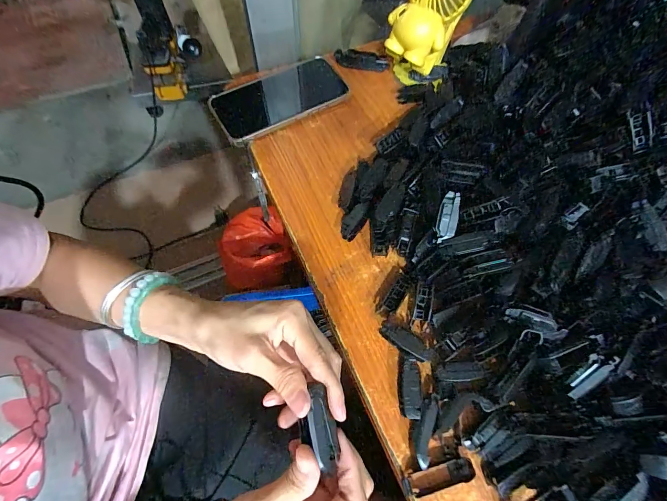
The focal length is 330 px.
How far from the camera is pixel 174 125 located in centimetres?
118.9

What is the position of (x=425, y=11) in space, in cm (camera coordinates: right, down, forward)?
(9.7, -25.2, 34.6)

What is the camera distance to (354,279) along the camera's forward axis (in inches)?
13.06

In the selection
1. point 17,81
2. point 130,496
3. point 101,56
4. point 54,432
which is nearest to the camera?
point 54,432

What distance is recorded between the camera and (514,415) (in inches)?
10.53

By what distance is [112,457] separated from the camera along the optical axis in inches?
12.31

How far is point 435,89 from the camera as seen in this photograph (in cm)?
42.8

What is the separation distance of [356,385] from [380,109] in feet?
1.10

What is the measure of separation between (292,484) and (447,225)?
0.768ft

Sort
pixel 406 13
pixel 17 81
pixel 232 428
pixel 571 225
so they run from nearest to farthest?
pixel 571 225 < pixel 406 13 < pixel 232 428 < pixel 17 81

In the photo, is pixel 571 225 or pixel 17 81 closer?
pixel 571 225

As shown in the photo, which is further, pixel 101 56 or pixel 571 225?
pixel 101 56

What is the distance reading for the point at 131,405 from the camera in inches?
13.63

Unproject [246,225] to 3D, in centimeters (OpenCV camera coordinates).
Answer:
(-23.0, -6.7, 87.1)

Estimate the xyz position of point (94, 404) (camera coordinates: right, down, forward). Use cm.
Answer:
(-22.8, 14.7, 31.3)

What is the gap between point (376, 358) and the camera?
0.30 metres

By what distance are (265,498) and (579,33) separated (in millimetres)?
515

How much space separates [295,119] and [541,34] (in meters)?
0.29

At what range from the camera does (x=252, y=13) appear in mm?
405

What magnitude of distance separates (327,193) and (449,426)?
257mm

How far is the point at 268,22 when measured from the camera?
16.15 inches

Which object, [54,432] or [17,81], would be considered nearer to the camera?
[54,432]

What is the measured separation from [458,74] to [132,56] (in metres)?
1.50
